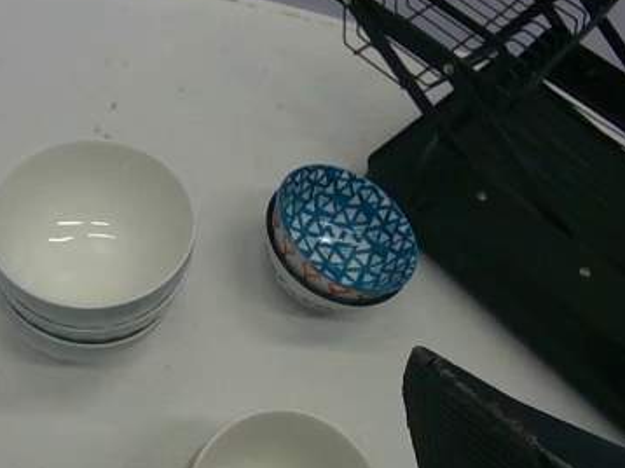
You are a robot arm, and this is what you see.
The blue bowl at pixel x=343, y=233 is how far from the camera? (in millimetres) around 560 mm
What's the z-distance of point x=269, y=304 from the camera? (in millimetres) around 527 mm
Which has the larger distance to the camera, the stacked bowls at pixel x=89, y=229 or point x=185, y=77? point x=185, y=77
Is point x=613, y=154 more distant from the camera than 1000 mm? no
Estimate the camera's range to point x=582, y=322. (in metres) around 0.566 m
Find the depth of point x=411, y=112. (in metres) around 0.735 m
